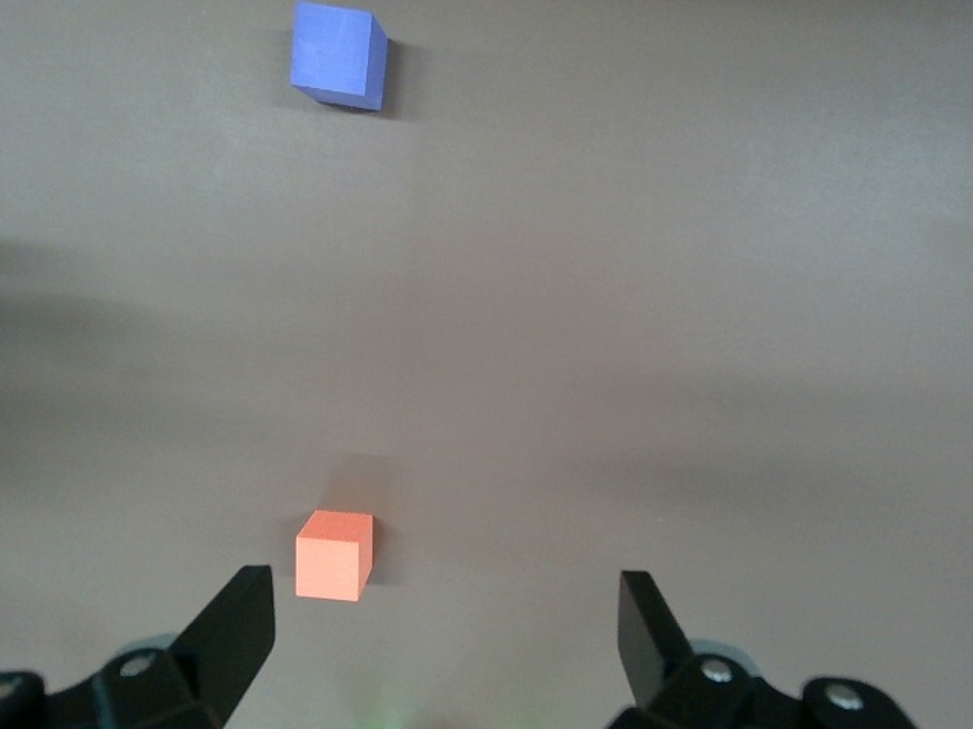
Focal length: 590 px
If a loop walks image rows from top to bottom, which of the orange block at pixel (x=335, y=555) or the purple block at pixel (x=336, y=53) does it hit last?
The orange block.

If the robot was trying to centre the orange block at pixel (x=335, y=555), did its aim overshoot to the right?
Yes.

To crop the orange block at pixel (x=335, y=555) out of the photo while keeping the purple block at pixel (x=336, y=53), which edge should you trim from: bottom or top?
Bottom.

